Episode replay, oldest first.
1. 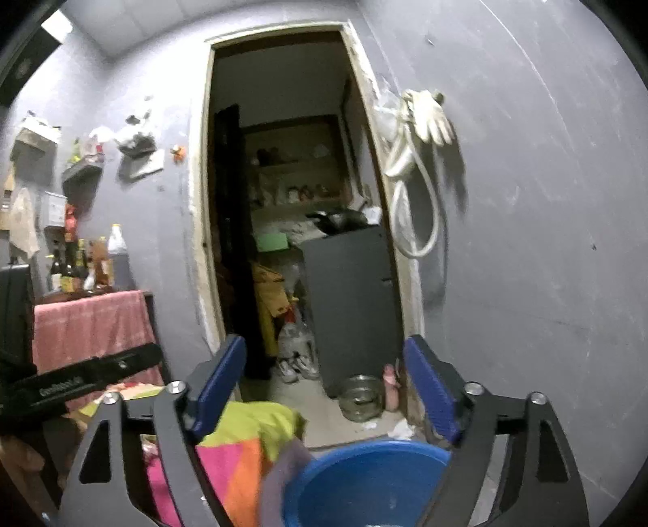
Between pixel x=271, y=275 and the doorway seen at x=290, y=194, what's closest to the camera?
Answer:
pixel x=271, y=275
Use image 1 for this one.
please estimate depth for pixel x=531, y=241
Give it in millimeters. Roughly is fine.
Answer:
382 millimetres
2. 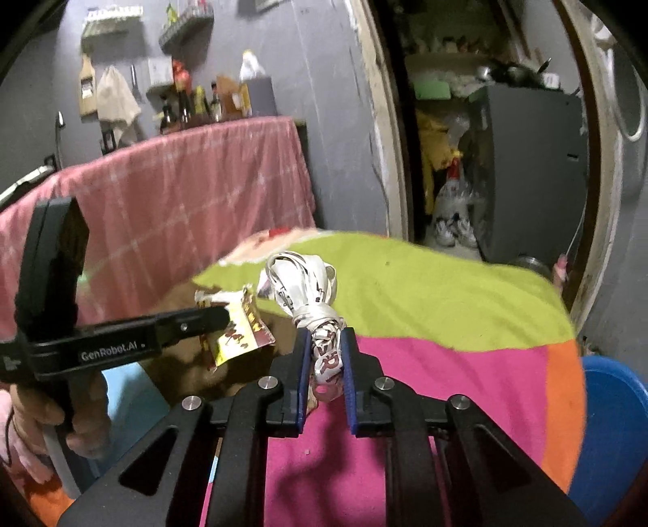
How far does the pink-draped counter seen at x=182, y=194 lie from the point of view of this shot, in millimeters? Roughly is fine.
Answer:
362 millimetres
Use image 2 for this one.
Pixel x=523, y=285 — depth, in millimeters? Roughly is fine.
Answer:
185 millimetres
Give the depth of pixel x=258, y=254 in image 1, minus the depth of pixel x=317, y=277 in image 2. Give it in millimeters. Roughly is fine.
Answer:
1848 millimetres
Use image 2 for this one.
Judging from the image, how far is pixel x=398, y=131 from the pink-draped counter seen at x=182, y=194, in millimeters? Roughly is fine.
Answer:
571 millimetres
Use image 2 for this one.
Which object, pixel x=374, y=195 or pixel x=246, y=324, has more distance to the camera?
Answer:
pixel x=374, y=195
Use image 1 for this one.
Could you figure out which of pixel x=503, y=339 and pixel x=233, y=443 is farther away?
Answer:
pixel x=503, y=339
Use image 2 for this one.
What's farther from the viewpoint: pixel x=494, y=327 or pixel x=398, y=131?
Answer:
pixel x=398, y=131
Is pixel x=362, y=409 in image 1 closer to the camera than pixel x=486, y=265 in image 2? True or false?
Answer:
false
